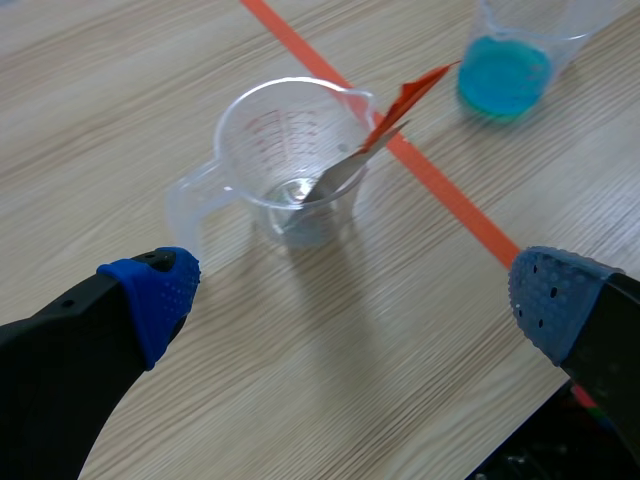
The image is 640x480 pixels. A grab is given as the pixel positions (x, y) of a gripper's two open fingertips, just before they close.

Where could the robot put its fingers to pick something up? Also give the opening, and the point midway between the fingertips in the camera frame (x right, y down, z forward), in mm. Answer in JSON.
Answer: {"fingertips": [[265, 249], [272, 196]], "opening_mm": 36, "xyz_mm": [-32, -16, 240]}

